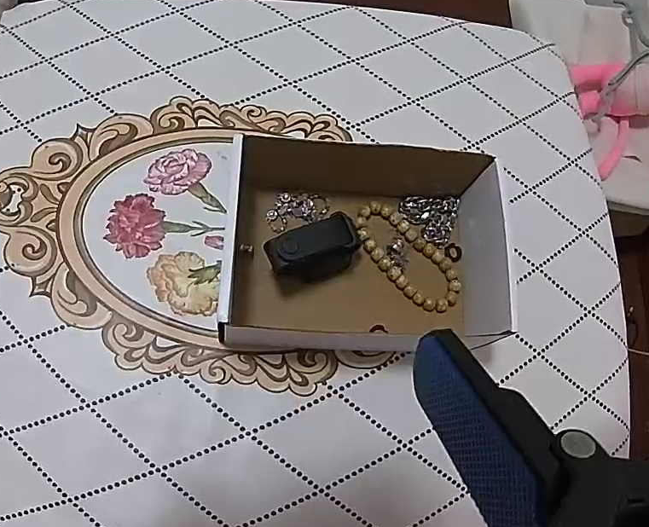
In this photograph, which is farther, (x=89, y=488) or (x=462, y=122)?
(x=462, y=122)

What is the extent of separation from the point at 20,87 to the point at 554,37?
86.2 centimetres

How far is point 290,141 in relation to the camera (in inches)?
12.51

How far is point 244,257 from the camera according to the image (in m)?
0.360

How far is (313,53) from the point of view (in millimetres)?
424

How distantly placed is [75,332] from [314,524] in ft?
0.681

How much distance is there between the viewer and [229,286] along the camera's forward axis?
282mm

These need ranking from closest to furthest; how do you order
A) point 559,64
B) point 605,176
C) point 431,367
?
point 431,367 → point 559,64 → point 605,176

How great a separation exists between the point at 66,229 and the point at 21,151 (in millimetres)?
81

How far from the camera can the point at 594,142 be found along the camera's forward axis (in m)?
0.790

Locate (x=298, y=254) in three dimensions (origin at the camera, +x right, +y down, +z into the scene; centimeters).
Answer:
(-1.5, -0.5, 31.2)

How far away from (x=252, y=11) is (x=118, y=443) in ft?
1.224

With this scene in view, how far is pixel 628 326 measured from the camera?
904mm

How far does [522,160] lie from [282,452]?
304 millimetres

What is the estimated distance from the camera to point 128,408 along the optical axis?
31.8 cm

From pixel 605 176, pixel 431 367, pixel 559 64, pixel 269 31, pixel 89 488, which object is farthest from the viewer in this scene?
pixel 605 176

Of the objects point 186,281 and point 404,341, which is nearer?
point 404,341

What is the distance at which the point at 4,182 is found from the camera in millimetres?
341

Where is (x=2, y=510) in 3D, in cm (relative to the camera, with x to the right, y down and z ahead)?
(-20.0, 17.9, 27.8)

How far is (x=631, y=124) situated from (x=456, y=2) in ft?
1.691

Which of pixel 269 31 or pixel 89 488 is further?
pixel 269 31

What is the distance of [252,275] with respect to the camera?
1.175 ft

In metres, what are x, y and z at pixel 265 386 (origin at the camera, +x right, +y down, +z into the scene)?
(-0.036, 0.082, 0.340)
